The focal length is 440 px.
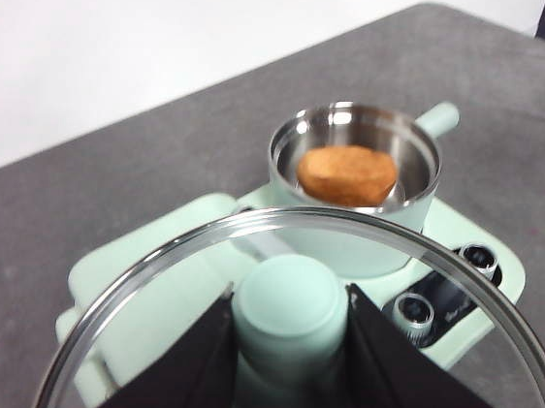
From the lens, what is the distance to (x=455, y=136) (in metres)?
0.641

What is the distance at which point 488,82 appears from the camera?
29.10 inches

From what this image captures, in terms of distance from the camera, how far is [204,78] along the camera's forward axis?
75.6 centimetres

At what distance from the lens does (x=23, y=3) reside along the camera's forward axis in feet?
1.780

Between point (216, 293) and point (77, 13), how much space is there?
44.2cm

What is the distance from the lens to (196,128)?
26.76 inches

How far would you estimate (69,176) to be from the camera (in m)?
0.615

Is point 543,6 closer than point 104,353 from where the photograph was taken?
No

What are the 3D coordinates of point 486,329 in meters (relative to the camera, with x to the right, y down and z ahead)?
(0.177, 0.105, 0.362)

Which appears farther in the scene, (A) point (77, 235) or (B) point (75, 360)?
(A) point (77, 235)

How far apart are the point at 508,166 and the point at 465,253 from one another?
26.3 centimetres

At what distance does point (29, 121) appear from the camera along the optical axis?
62.7 centimetres

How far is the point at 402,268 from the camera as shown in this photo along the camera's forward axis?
0.404m

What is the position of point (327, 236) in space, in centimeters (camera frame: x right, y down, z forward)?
(4.7, 2.8, 37.7)

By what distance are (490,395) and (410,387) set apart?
36.9 centimetres

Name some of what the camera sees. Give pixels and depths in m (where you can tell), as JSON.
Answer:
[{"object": "glass lid", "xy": [303, 217]}, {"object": "steamer", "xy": [419, 162], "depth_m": 0.418}]

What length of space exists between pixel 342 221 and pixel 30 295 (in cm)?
41.1

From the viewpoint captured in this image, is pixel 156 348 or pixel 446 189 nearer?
pixel 156 348
